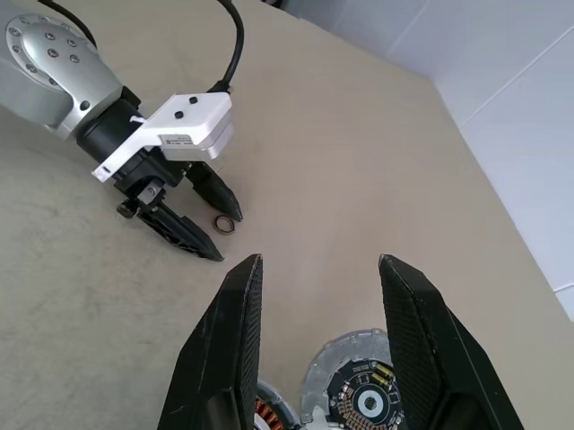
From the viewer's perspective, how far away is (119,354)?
0.716ft

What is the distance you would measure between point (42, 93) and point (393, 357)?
8.95 inches

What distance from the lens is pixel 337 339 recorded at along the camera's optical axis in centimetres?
23.7

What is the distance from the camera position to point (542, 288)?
529 millimetres

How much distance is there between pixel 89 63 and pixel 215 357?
0.22 meters

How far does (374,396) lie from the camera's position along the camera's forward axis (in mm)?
216

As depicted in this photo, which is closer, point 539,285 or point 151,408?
point 151,408

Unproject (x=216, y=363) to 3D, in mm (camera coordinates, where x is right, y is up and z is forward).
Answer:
(-12, -28, 64)

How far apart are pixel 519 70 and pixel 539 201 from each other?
25.5cm

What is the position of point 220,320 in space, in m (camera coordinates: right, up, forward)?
(-0.013, -0.022, 0.072)

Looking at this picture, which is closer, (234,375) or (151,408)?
(234,375)

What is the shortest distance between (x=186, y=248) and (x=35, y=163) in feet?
0.44

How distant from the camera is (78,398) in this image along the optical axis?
19.4 centimetres

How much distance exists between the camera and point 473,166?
2.312 ft

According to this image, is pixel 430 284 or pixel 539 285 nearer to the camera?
pixel 430 284

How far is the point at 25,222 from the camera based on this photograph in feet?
0.78

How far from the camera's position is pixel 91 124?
0.22 meters

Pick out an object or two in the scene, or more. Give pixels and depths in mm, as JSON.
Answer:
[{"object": "spoked rotor", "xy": [359, 394], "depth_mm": 219}]
